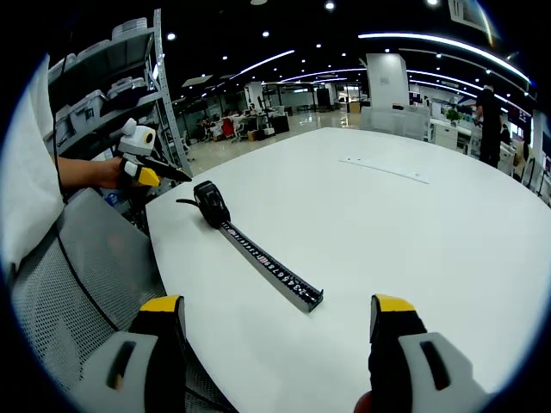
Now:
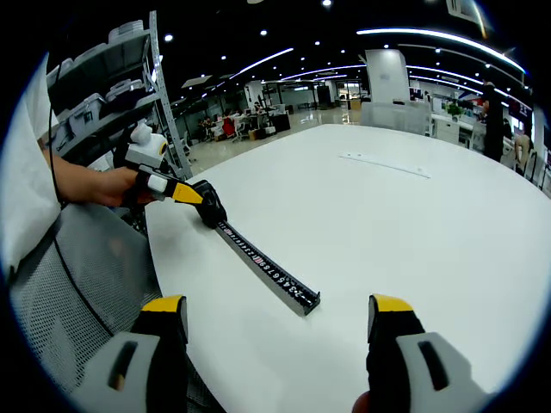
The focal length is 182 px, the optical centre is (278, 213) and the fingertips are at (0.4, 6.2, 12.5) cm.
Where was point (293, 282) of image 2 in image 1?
[297, 281]
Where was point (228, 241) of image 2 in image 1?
[232, 241]
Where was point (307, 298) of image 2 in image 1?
[311, 296]
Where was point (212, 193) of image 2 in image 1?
[216, 194]
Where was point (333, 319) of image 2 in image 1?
[337, 317]
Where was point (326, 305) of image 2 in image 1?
[329, 302]
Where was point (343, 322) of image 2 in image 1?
[346, 320]
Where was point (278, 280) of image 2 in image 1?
[283, 279]
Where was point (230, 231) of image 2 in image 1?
[234, 231]
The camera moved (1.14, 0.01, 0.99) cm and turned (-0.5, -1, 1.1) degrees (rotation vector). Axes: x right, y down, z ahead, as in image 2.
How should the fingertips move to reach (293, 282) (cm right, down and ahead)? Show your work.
In image 1: (297, 281)
Lens distortion: small
With the camera's turn undone = (297, 281) rotated by (0.5, 1, -1.1) degrees = (301, 279)
Parallax in x = 301 - 293 = 8 px, too small to triangulate
Depth ≈ 20.4 cm
Right of the camera ≈ 1.7 cm
Down from the camera ≈ 8.2 cm
Offset = (right, down, depth) - fingertips = (1.7, 8.2, 20.4) - (0.4, 6.2, 12.5) = (1.3, 2.0, 7.9) cm
Would the fingertips close on that exact spot? no
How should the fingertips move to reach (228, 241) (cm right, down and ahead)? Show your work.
In image 1: (232, 241)
Lens distortion: small
With the camera's turn undone = (232, 241) rotated by (0.5, 1, -1.1) degrees = (236, 240)
Parallax in x = 236 - 228 = 8 px, too small to triangulate
Depth ≈ 30.4 cm
Right of the camera ≈ -8.6 cm
Down from the camera ≈ 4.9 cm
Offset = (right, down, depth) - fingertips = (-8.6, 4.9, 30.4) - (0.4, 6.2, 12.5) = (-9.0, -1.3, 17.9) cm
Would the fingertips close on that exact spot? no
